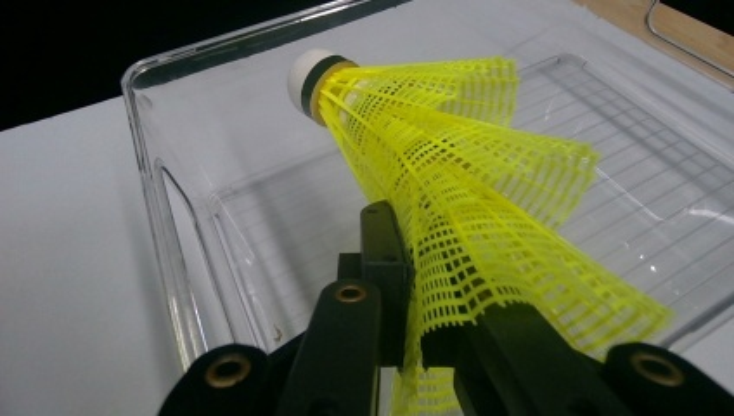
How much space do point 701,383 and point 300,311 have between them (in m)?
0.132

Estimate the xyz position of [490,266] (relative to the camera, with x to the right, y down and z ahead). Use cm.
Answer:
(2.4, 1.1, 7.4)

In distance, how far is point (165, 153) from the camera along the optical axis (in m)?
0.214

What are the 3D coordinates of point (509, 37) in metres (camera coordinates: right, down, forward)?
(0.104, -0.124, 0.272)

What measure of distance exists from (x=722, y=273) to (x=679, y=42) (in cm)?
18.8

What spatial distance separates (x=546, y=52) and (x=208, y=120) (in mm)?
230

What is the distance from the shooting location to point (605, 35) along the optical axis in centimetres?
27.0

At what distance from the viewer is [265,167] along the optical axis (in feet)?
0.678

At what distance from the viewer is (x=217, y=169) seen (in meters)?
0.207

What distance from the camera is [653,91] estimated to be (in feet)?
0.764

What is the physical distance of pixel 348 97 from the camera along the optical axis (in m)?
0.131

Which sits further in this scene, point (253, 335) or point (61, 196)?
point (61, 196)

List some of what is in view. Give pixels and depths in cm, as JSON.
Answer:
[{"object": "tray floor", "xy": [286, 226], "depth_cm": 18.5}]

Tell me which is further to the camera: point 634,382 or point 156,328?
point 156,328

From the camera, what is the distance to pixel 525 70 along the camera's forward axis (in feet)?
0.817

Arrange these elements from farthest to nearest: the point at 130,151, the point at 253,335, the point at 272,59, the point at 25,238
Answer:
the point at 272,59 > the point at 130,151 > the point at 25,238 > the point at 253,335

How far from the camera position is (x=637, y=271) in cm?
16.4

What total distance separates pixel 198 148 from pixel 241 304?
102 mm
